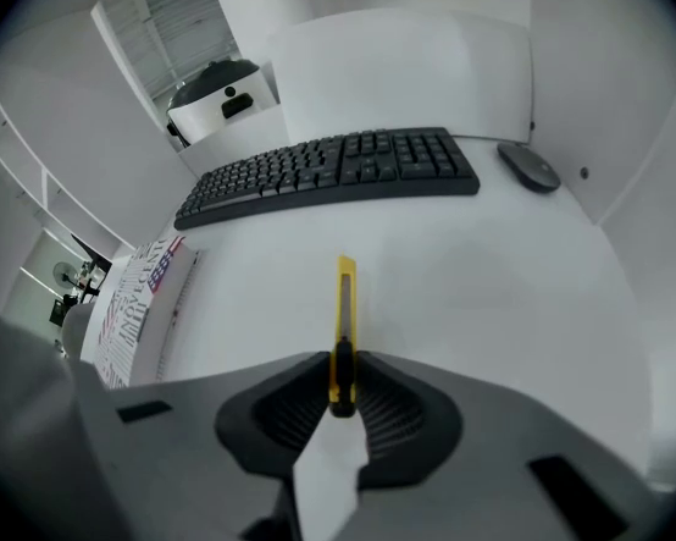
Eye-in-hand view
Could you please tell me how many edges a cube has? 12 edges
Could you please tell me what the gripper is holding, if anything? A yellow utility knife
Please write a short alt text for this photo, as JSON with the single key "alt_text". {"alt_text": "Wide-angle view from a gripper over a white desk with a black keyboard, a mouse and a box with printed lettering."}
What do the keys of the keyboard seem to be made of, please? Black plastic
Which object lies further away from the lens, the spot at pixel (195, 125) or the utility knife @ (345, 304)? the spot at pixel (195, 125)
